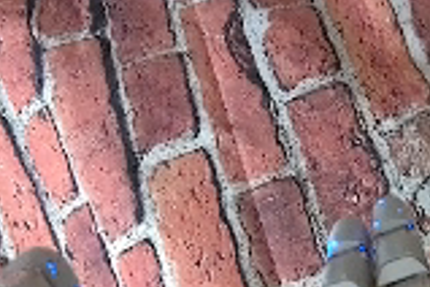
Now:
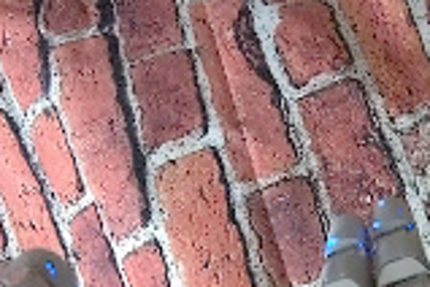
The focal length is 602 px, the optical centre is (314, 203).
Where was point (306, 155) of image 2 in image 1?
[296, 157]
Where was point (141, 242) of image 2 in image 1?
[135, 241]
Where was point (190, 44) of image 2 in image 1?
[181, 47]
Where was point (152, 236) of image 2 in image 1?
[145, 236]
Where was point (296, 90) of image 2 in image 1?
[285, 93]
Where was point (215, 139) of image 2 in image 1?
[206, 141]
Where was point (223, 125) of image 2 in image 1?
[214, 128]
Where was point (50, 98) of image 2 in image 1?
[43, 100]
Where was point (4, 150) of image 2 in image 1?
out of view
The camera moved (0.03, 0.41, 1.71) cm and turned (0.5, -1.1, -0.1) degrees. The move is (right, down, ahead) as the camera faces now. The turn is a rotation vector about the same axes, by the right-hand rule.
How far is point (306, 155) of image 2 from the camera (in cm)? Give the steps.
Match in image 1: (296, 157)
Lens distortion: small, but non-square pixels can throw off triangulation
Depth by eye ≈ 50.9 cm
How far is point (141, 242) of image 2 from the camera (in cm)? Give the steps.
Match in image 1: (135, 241)
Lens distortion: small
Without the rotation = (135, 241) rotated by (-0.5, 1.1, 0.1) degrees = (147, 246)
Shift in x = 147 − 141 = 6 px, too small to triangulate
Depth by eye ≈ 51.0 cm
